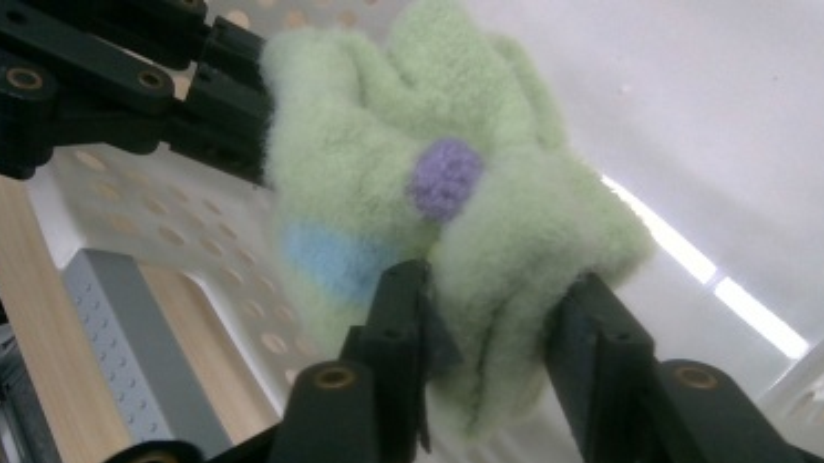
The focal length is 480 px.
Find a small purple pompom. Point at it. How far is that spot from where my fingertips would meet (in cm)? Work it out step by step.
Where the fingertips would meet: at (477, 293), depth ≈ 11.2 cm
Small purple pompom: at (448, 169), depth ≈ 9.0 cm
Forward = object depth − fingertip depth = 9.0 − 11.2 = -2.2 cm
Right of the fingertips ≈ -0.7 cm
Down from the fingertips ≈ -2.5 cm
Total distance = √(forward² + right² + down²) = √((-2.2)² + (-0.7)² + (-2.5)²) = 3.4 cm
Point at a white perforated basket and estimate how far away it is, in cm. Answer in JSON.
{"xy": [736, 103], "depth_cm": 15.3}
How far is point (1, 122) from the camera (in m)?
0.096
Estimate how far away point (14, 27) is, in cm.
9.8
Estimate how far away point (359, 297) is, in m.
0.095
